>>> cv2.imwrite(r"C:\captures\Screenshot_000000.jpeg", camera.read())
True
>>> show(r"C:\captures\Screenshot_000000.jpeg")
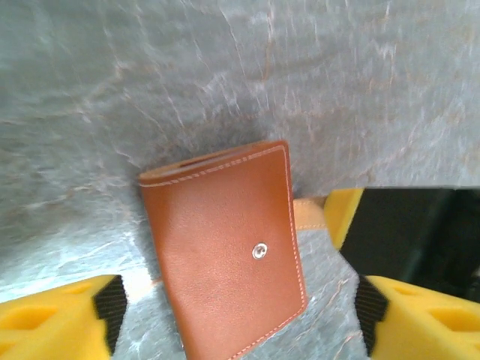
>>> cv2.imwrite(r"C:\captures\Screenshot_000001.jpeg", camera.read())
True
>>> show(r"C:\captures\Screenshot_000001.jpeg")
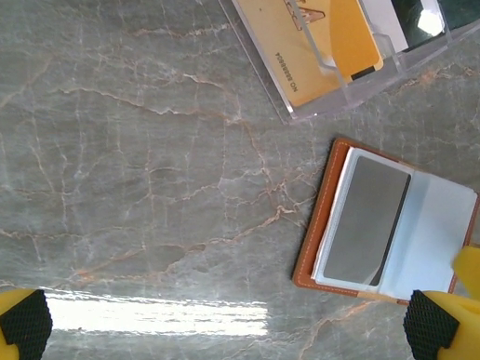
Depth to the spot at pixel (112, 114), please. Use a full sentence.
The depth at the spot at pixel (112, 114) is 19.1 cm.
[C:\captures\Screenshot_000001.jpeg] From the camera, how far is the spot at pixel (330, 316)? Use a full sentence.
The camera is separated from the spot at pixel (330, 316) by 27.1 cm.
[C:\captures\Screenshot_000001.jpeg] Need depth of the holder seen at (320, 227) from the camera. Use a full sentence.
The distance between the lens and the holder seen at (320, 227) is 25.0 cm.
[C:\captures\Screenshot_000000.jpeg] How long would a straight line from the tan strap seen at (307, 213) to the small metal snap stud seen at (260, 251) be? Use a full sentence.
The vector from the tan strap seen at (307, 213) to the small metal snap stud seen at (260, 251) has a length of 4.8 cm.
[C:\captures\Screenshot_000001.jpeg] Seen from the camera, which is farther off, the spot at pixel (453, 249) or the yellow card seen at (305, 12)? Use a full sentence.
Comparing the spot at pixel (453, 249) with the yellow card seen at (305, 12), the object at greater depth is the spot at pixel (453, 249).
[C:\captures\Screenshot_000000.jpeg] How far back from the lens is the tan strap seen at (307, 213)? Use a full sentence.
From the look of it, the tan strap seen at (307, 213) is 18.1 cm from the camera.
